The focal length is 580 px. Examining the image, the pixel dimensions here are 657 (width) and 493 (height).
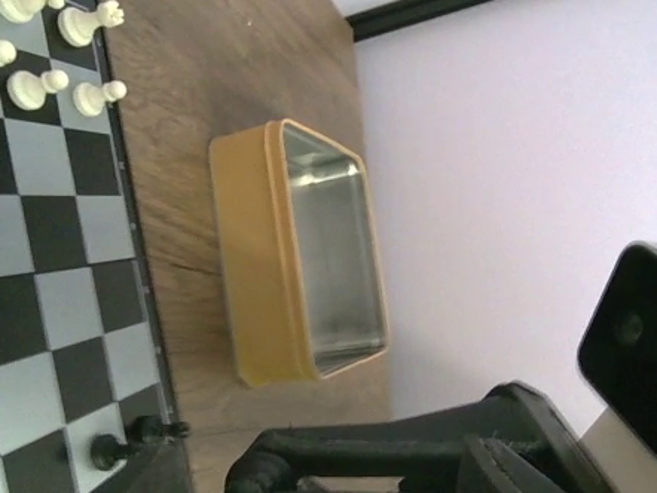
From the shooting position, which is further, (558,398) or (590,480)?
(558,398)

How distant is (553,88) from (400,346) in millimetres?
392

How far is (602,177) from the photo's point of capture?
28.45 inches

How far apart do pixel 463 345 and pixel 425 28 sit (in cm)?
45.2

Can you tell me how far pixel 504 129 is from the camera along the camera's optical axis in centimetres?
77.8

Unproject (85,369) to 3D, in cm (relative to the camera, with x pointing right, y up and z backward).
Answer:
(-10.6, -5.4, -25.0)

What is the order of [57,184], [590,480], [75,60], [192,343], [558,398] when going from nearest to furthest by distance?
[590,480]
[57,184]
[75,60]
[192,343]
[558,398]

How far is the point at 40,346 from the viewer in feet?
0.756

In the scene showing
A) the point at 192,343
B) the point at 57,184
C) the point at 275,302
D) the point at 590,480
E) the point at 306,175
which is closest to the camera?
the point at 590,480

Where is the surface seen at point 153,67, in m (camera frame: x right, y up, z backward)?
(-0.110, 0.112, -0.367)

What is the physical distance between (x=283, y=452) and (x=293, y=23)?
1.840 ft

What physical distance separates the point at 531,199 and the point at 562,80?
162 millimetres

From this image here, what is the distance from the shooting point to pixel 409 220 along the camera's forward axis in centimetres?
79.8

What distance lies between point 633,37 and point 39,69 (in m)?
0.729

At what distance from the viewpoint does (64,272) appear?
0.817 ft

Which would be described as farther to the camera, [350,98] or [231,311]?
[350,98]

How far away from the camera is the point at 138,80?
0.349 metres

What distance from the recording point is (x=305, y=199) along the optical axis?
0.561 metres

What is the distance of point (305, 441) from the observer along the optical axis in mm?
132

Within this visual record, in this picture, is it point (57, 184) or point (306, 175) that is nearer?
point (57, 184)

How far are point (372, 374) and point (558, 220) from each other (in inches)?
12.02

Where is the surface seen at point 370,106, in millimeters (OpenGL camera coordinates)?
(61, 203, -852)

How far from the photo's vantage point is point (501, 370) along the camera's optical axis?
28.41 inches
